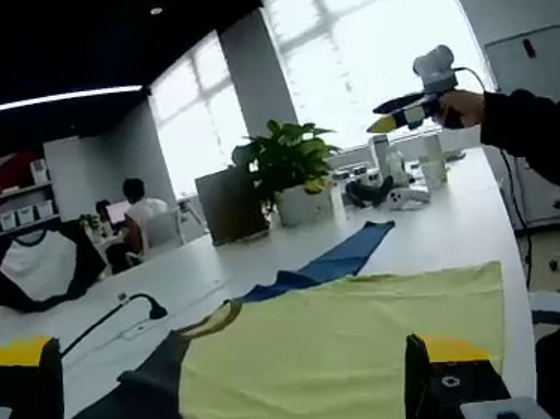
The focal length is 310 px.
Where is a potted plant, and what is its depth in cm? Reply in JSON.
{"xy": [288, 166], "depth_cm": 104.8}
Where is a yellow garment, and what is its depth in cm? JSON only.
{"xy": [291, 392], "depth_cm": 26.0}
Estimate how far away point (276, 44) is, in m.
2.765
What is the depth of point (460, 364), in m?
0.069
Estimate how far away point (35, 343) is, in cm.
8.6
